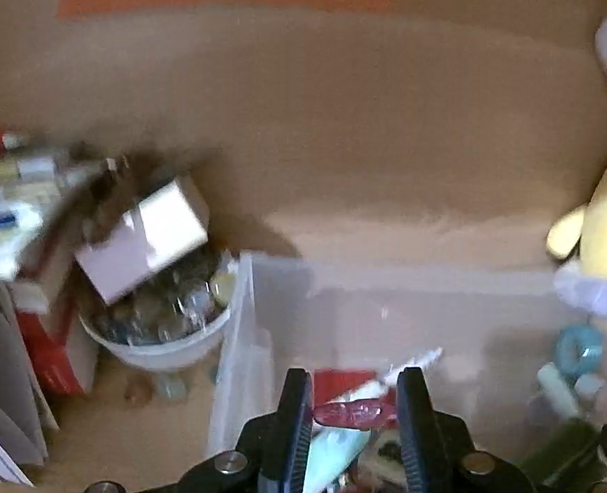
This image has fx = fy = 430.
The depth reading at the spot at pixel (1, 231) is 15.8 centimeters.
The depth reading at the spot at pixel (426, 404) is 9.8 centimeters.
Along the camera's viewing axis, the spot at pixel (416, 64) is 26.1 centimeters out.
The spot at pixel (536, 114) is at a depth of 29.0 centimeters.
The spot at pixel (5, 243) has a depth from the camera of 15.3 centimeters.
